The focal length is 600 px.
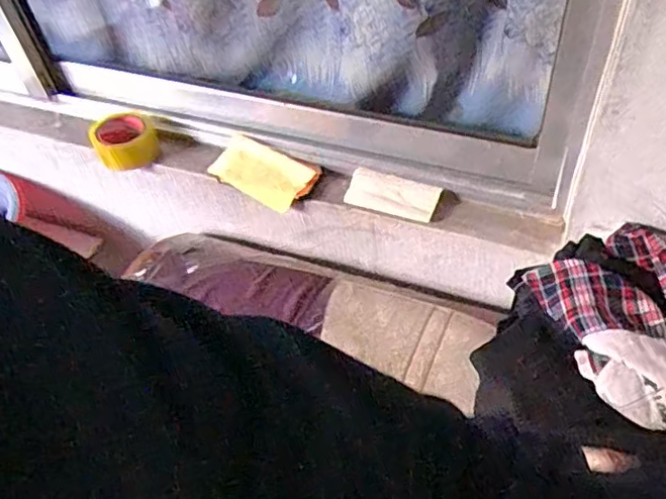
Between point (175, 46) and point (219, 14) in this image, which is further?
point (175, 46)

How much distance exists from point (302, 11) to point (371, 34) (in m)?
0.125

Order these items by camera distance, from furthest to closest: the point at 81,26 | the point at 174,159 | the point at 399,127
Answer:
1. the point at 81,26
2. the point at 174,159
3. the point at 399,127

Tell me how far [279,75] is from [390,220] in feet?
1.258

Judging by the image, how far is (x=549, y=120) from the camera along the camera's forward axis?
795mm

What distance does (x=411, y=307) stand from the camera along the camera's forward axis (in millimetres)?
900

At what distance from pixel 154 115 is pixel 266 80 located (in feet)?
0.697

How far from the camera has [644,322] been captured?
645 millimetres

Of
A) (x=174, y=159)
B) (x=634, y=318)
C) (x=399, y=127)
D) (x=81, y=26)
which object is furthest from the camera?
(x=81, y=26)

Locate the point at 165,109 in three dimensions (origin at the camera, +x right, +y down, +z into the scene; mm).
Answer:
(-291, -244, 1061)

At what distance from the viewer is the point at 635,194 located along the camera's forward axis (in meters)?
0.695

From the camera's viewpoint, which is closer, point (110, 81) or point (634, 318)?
point (634, 318)

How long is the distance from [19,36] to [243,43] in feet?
1.261

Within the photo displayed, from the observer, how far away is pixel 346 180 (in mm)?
947

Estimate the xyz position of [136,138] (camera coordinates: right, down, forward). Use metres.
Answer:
(-0.322, -0.182, 1.006)

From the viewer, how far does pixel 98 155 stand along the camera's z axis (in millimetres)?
1037

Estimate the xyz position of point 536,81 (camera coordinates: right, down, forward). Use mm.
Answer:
(298, -247, 866)

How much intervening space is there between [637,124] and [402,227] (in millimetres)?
374

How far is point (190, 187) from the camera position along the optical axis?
1.032 metres

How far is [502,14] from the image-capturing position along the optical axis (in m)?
0.807

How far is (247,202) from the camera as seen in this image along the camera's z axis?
100.4 cm

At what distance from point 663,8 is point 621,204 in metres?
0.249

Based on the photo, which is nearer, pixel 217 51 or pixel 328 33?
pixel 328 33
